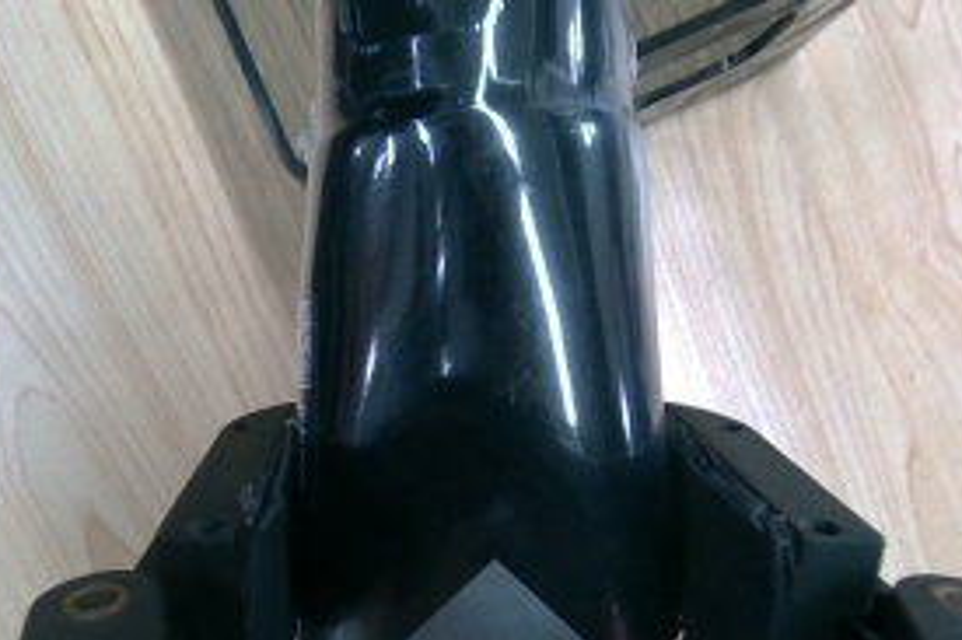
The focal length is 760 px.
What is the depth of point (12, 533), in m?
0.22
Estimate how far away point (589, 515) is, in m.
0.08
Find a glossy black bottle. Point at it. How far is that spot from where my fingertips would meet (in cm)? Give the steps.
Where the fingertips would meet: pixel (475, 463), depth ≈ 11.2 cm
Glossy black bottle: pixel (484, 403), depth ≈ 8.0 cm
Forward = object depth - fingertip depth = 8.0 - 11.2 = -3.2 cm
Right of the fingertips ≈ -0.2 cm
Down from the fingertips ≈ -0.8 cm
Straight-line distance = √(forward² + right² + down²) = √((-3.2)² + (-0.2)² + (-0.8)²) = 3.3 cm
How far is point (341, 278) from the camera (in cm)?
8.4
